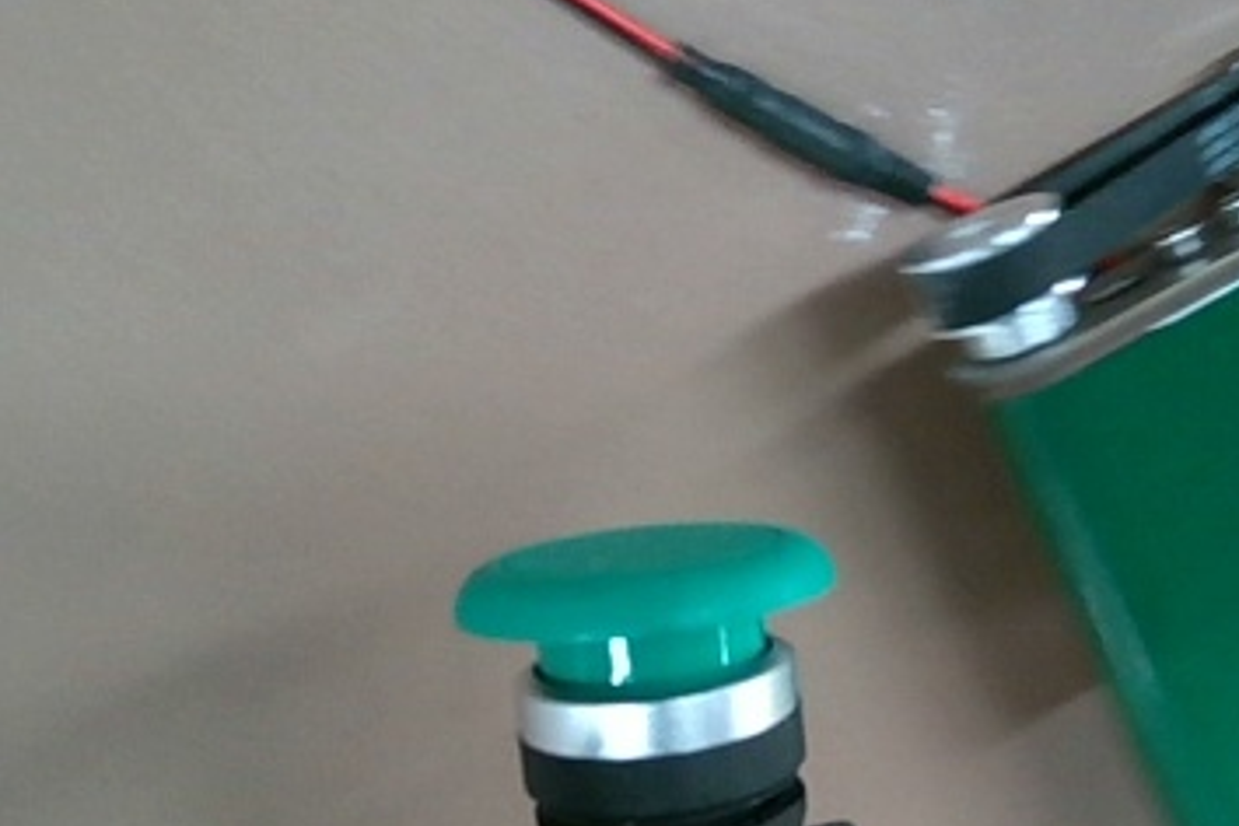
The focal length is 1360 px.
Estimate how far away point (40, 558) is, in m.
0.26
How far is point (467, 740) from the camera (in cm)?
29.0
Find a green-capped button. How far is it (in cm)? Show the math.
Position in the image: (635, 614)
Edges: (480, 636), (830, 586)
Span in pixels = sqrt((830 - 480)^2 + (636 - 586)^2) = 354 px
Physical span: about 3.6 cm
Depth = focal length * physical span / span in pixels = 1360 * 3.6 / 354 = 13.8 cm
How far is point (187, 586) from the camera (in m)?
0.27
